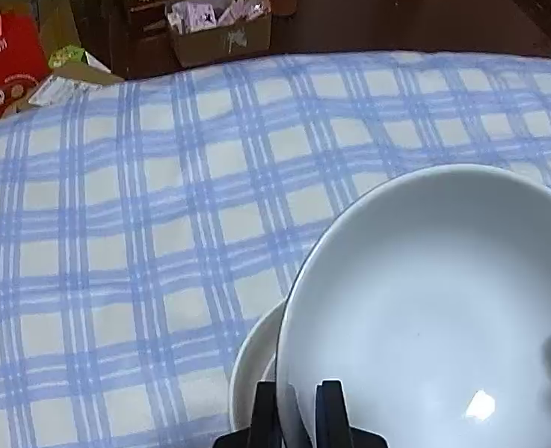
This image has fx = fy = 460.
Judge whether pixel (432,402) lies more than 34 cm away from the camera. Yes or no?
no
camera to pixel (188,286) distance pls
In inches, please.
approximately 11.8 in
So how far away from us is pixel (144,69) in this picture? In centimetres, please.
approximately 104.6 cm
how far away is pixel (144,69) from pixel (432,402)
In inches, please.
approximately 42.2 in
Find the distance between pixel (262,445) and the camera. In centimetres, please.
approximately 8.8 cm
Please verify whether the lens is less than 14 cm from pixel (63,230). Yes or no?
no
